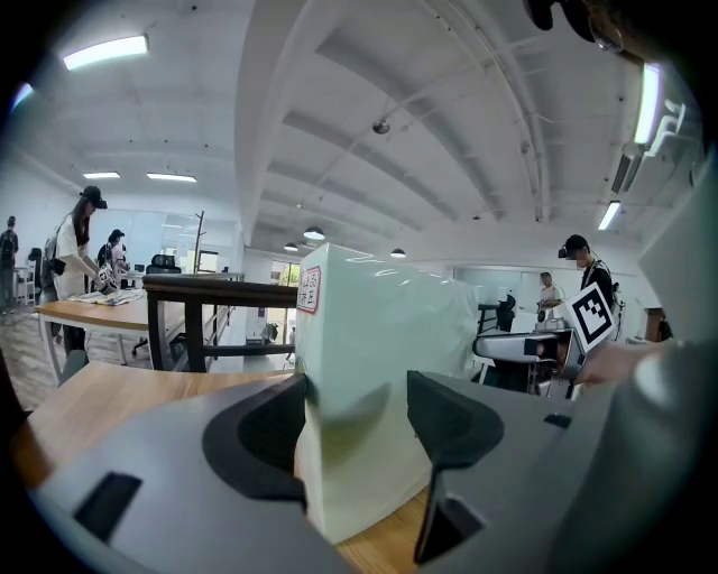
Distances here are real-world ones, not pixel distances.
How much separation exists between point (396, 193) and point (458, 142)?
237.1 cm

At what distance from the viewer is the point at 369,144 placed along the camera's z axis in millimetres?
2764

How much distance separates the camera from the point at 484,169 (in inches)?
105.36

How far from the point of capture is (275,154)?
3057 millimetres

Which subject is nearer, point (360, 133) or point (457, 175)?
point (360, 133)

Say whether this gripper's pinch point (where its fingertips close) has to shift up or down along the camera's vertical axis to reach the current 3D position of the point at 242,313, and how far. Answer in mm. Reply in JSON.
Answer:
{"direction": "down", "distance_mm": 526}

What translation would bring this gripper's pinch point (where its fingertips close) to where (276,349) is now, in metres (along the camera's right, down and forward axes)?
(-0.326, 0.177, 0.503)

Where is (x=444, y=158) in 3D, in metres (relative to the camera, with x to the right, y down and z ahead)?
(1.774, -2.707, 2.770)

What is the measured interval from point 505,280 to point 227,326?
25.081 feet

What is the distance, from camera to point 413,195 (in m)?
4.444

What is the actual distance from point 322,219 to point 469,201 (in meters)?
5.150

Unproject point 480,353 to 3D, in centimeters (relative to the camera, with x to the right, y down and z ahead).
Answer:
(16.0, 8.3, 18.8)

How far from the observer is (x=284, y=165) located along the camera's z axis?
349.2cm

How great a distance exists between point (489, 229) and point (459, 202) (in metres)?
1.497

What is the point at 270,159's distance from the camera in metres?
3.198

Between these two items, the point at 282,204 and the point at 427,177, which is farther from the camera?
the point at 282,204

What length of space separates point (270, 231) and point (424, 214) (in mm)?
6354

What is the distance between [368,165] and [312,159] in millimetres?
1304

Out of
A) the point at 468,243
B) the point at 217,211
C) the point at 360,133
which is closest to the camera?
the point at 360,133

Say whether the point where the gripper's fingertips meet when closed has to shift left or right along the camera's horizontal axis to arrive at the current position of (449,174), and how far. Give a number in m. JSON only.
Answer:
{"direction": "right", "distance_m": 2.101}

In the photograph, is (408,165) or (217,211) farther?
(217,211)

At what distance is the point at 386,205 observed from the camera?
17.603ft

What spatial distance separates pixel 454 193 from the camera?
3.951 metres

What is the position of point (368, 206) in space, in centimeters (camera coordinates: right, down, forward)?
(33.1, -265.9, 509.7)

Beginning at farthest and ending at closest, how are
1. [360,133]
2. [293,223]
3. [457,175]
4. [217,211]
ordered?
[293,223]
[217,211]
[457,175]
[360,133]

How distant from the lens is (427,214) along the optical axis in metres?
5.503

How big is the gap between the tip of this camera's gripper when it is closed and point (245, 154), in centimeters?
219.6
